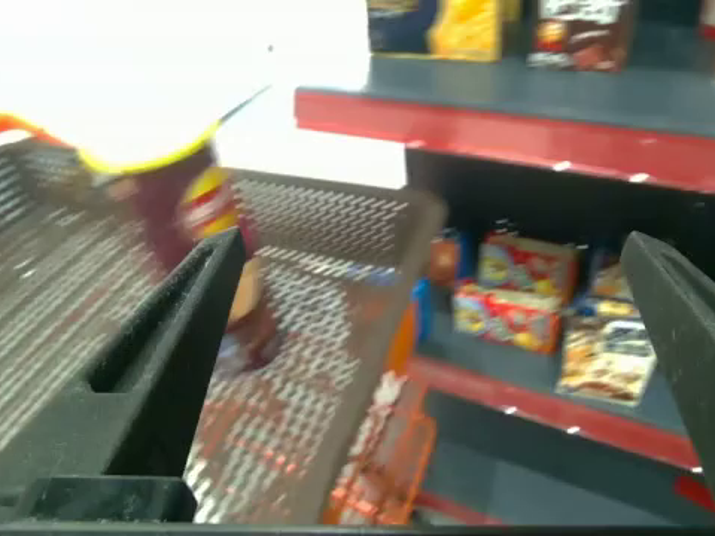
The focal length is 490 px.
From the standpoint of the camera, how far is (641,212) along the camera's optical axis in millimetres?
690

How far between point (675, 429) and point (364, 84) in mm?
578

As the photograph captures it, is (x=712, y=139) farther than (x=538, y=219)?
No

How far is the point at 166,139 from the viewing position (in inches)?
11.43

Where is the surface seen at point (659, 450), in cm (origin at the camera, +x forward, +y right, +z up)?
(62.6, 40.1, -24.3)

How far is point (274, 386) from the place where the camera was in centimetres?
41.1

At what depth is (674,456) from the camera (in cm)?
62.1

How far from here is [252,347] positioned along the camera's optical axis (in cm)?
40.3

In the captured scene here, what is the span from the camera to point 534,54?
0.50 meters

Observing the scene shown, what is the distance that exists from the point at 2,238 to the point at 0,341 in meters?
0.14

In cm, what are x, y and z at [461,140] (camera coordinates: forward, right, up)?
(46.7, 9.9, 12.1)

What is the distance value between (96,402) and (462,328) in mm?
689

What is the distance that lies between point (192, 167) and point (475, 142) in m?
0.27

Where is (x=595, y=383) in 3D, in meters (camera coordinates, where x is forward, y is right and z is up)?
(0.641, 0.319, -0.155)

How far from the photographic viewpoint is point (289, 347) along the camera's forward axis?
436 mm

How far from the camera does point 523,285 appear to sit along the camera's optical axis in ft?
2.51

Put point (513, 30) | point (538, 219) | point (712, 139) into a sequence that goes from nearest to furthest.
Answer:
point (712, 139) < point (513, 30) < point (538, 219)

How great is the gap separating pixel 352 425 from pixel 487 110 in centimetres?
31.1

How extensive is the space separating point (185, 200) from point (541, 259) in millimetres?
570

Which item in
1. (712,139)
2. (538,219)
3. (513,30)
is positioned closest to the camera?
(712,139)

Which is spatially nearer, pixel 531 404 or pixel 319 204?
pixel 319 204

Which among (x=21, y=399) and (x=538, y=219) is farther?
(x=538, y=219)

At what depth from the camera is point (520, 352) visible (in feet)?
2.38
